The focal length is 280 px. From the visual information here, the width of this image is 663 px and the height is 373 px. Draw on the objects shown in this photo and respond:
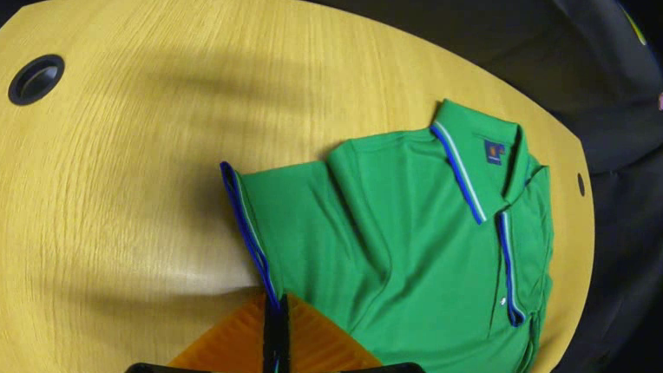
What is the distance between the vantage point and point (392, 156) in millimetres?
194

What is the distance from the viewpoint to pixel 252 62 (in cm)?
17.1

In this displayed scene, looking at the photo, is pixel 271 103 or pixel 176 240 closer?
pixel 176 240

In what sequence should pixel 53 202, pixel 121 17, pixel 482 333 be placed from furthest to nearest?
1. pixel 482 333
2. pixel 121 17
3. pixel 53 202

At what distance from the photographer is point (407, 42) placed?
0.809ft

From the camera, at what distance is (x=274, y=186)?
155mm

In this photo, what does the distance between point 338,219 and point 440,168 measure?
104mm

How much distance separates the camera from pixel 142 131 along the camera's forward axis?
0.425ft

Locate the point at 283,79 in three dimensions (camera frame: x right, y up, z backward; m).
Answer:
(-0.031, 0.084, -0.177)

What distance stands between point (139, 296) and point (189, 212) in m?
0.061

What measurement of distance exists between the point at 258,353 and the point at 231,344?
0.012 meters

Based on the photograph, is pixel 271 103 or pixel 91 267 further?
pixel 271 103

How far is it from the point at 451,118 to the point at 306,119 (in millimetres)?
134

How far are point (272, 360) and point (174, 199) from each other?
0.340ft

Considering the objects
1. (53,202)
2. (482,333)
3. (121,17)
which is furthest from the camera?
(482,333)

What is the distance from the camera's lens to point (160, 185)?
5.03 inches

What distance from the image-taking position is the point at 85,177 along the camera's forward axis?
107mm

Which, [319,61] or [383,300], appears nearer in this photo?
[383,300]

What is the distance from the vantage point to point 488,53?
26.9 centimetres

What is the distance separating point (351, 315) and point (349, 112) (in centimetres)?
15.2

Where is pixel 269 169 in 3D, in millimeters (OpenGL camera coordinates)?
(-36, 11, -157)

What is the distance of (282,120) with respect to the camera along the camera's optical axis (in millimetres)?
168

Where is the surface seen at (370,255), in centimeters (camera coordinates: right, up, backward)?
(2.4, -4.7, -16.2)
